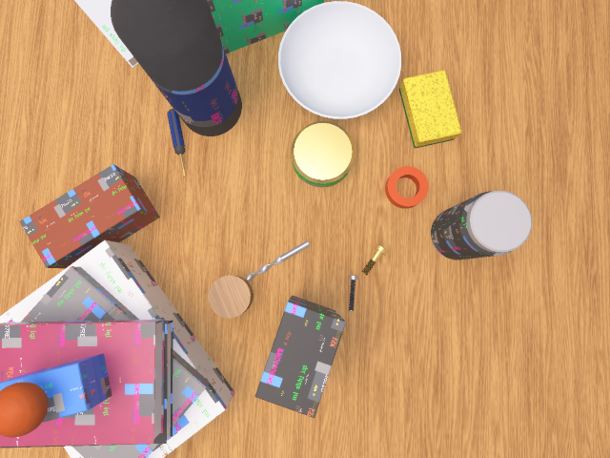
In three-dimensional space, how far apart are the surface at (197,3) and the surface at (295,37) (cm)? Leave out the unit.
24.9
Measure how far the surface at (471,239) and the ball seen at (22,408) are from each other. (Unit: cm) Leave out the unit.
44.6
the bowl seen at (339,59) vs the ball seen at (22,408), which is further away
bowl
how far away is the surface at (64,314) from the bowl seen at (339,59)
(Unit: cm) Leave out the unit.
48.5
